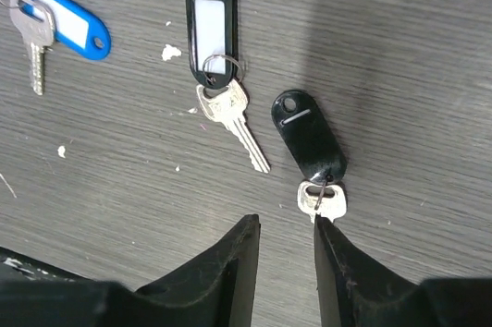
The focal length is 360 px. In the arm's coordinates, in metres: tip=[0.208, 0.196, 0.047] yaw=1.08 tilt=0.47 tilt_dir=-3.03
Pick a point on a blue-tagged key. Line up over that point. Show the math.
Blue-tagged key: at (80, 30)
Spot straight below the gripper: (307, 183)
Gap right in the image ≈ -0.111 m
Gap up in the image ≈ 0.069 m
Image right, in the arm's axes = (cos(yaw), sin(yaw)) = (cos(1.08), sin(1.08)) = (0.471, 0.882)
Image up, in the arm's axes = (-sin(yaw), cos(yaw)) = (-0.882, 0.471)
Move = gap right × image right + gap up × image up = -0.111 × (0.471, 0.882) + 0.069 × (-0.882, 0.471) = (-0.113, -0.065) m
Target = tip + move = (0.208, 0.196) + (-0.113, -0.065) = (0.095, 0.131) m
Distance to move = √((-0.113)² + (-0.065)²) = 0.130 m
Lined up already (within 0.02 m)? 0.130 ≥ 0.02, so no
